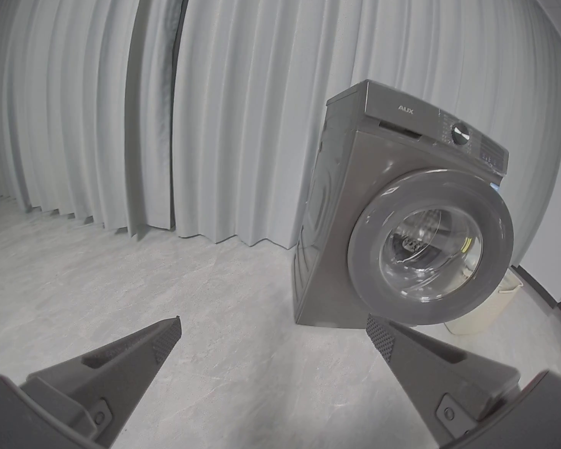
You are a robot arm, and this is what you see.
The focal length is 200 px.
The distance between the camera and pixel 434,158 comes out to 432 millimeters.
From the look of it, the machine at 393,209 is 466 millimeters from the camera.
Seen from the camera, of pixel 152,174 and pixel 252,362 the further one is pixel 152,174.
For pixel 293,194 versus pixel 248,325, the deeper object is pixel 293,194.
The distance between the camera and pixel 175,305 comes out to 710 millimeters.
Along the camera's viewing axis, pixel 444,263 is 601 millimeters out.
